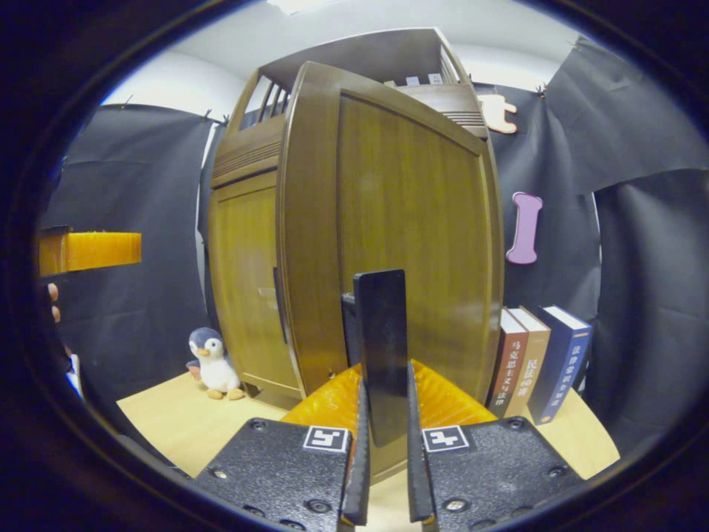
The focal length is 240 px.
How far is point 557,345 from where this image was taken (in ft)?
0.990

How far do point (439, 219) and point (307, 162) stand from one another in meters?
0.146

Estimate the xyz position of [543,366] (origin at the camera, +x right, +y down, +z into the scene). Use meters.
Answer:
(0.390, 0.244, 0.338)

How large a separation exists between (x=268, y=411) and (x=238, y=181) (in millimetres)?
599

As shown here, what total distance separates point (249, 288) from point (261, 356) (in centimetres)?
17.4

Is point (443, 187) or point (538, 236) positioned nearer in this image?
point (443, 187)

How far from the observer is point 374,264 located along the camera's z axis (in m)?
0.178

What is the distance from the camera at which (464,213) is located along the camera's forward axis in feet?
0.826

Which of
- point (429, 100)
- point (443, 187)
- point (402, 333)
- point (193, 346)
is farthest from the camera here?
point (193, 346)

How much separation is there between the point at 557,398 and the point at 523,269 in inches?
27.00

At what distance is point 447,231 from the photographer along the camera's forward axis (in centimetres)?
23.2

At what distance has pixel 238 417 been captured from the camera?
1.432 ft

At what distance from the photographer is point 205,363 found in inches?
20.13

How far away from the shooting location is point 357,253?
17.1 centimetres

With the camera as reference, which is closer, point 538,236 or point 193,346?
point 193,346

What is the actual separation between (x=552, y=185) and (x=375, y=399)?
1.140 m

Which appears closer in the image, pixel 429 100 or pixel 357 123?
pixel 357 123

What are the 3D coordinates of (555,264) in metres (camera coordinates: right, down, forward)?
(0.854, -0.016, 0.749)

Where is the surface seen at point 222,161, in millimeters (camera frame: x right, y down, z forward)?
(-290, -250, 405)

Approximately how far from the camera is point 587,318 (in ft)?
2.175

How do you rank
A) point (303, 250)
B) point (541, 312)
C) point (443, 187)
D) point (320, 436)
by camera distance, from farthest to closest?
1. point (541, 312)
2. point (443, 187)
3. point (303, 250)
4. point (320, 436)

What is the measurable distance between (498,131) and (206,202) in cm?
139.3

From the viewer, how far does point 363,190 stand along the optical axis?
0.173 m
